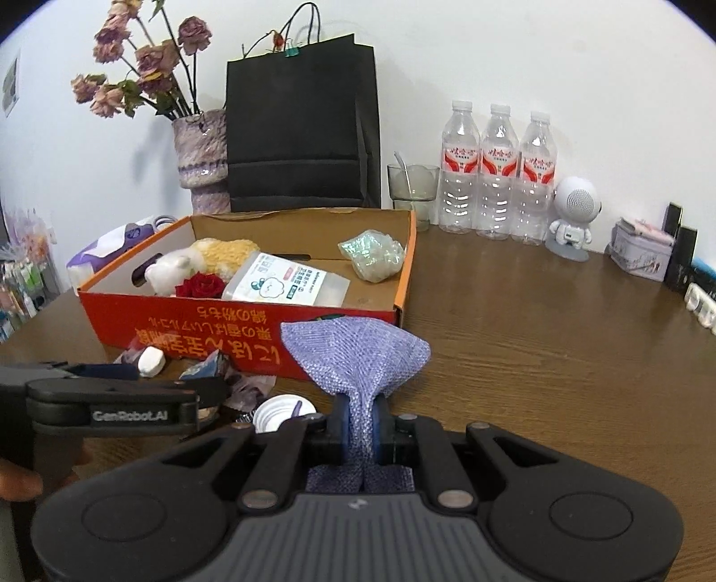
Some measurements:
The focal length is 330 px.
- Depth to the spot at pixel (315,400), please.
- 23.3 cm
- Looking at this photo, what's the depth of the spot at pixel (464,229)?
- 53.3 cm
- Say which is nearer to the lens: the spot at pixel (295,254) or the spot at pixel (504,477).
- The spot at pixel (504,477)
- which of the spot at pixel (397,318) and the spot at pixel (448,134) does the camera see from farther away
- The spot at pixel (448,134)
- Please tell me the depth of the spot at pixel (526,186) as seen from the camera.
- 44.4 cm
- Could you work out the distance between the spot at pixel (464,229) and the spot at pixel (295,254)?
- 28.9 cm
